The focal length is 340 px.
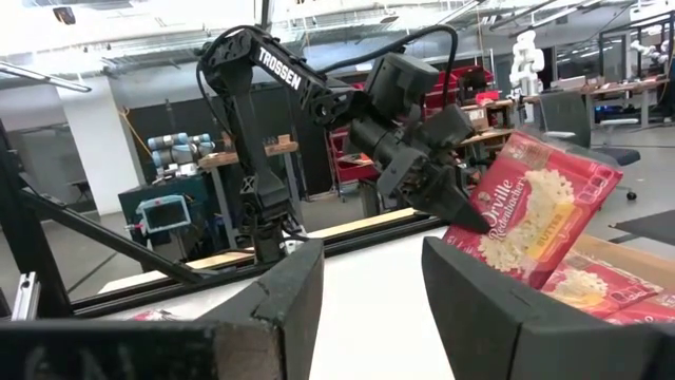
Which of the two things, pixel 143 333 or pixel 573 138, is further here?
pixel 573 138

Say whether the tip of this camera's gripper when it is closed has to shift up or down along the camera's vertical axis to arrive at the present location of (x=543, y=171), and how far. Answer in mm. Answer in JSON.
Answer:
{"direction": "up", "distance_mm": 39}

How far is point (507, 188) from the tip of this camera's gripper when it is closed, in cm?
29.3

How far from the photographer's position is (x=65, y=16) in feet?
12.293

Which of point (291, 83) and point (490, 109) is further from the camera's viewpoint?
point (490, 109)

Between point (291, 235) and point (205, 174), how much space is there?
2.240 metres

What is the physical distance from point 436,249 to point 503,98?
14.177 ft

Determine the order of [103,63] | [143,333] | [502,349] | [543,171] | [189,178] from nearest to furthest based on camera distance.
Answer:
[143,333] → [502,349] → [543,171] → [189,178] → [103,63]

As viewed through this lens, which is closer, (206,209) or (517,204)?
(517,204)

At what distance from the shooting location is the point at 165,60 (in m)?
4.663

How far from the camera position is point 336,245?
654 mm

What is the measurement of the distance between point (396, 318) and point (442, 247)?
0.355m

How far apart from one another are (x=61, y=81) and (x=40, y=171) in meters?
1.211

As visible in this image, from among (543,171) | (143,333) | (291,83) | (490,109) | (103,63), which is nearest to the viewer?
(143,333)

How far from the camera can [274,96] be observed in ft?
14.541

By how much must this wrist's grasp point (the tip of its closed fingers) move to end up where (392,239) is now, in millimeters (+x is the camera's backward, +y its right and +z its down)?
(-562, 93, 74)

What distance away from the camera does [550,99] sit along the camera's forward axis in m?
3.006

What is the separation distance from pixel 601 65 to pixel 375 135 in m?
5.788

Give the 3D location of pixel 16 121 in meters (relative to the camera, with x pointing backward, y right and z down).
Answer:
(-4.334, -4.159, -0.898)

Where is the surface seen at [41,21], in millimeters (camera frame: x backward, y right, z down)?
(-3821, -3376, -1924)

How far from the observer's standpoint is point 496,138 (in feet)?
11.564

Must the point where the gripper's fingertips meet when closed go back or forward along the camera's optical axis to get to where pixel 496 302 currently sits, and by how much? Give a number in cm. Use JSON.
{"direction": "back", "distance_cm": 4.5}

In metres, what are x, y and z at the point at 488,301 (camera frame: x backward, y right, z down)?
(-0.066, 0.029, 0.021)

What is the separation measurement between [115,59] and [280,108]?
7.614ft

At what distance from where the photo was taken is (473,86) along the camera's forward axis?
4.178 metres

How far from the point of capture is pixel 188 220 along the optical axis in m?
2.489

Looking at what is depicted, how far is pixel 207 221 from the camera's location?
2716mm
